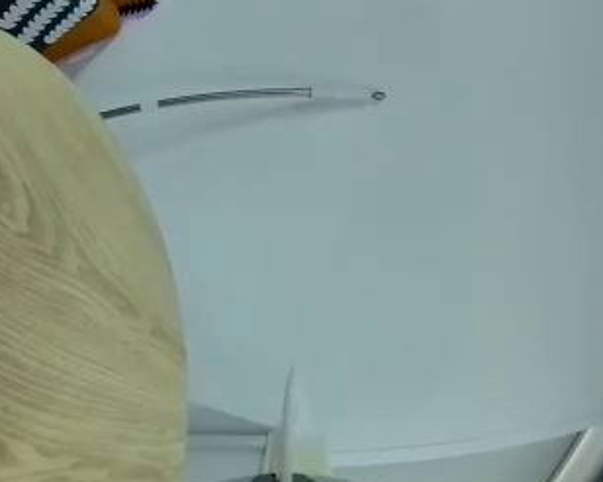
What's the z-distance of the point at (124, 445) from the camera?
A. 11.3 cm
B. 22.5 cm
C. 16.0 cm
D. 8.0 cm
B. 22.5 cm
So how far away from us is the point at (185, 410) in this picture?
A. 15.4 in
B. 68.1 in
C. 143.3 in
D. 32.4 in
A. 15.4 in
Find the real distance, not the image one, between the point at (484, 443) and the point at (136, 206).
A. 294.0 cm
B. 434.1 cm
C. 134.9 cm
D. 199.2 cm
C. 134.9 cm
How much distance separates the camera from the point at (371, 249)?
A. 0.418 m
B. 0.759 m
B. 0.759 m
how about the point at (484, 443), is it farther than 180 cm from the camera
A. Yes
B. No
B. No
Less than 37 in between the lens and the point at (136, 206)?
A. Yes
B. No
A. Yes
